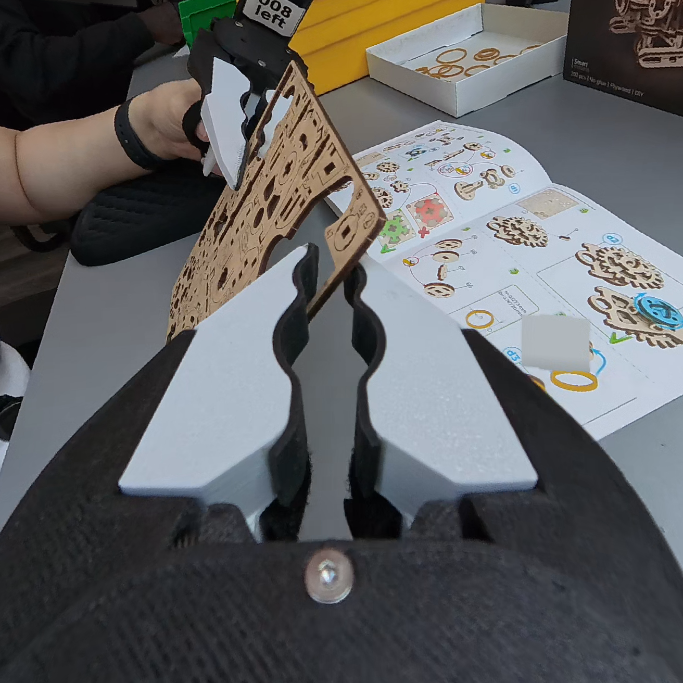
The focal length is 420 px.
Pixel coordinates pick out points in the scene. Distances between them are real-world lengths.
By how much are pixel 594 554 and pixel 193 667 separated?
0.166 ft

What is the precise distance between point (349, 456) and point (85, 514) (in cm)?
14.6

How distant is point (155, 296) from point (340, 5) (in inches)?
15.12

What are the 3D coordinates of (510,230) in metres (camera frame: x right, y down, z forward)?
(0.107, -0.074, 0.259)

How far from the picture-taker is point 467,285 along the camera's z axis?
24.3cm

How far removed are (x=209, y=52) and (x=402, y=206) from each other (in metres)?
0.16

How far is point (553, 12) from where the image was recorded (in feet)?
1.31

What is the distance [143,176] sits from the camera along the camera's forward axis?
400 millimetres

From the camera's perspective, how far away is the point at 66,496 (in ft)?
0.22

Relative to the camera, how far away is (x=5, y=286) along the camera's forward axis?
1747mm

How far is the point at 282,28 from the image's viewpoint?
0.28 meters

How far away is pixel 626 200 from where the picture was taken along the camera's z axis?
0.26 m

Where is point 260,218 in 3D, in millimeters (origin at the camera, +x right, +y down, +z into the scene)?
(-37, -58, 185)

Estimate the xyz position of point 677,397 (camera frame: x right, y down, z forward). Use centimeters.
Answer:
(14.1, 2.1, 18.4)

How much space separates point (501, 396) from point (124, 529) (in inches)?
2.56

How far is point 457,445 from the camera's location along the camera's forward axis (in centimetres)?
7.3

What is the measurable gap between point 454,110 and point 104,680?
0.43m

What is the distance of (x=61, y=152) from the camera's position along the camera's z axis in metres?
0.39

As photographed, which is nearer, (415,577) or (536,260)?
(415,577)
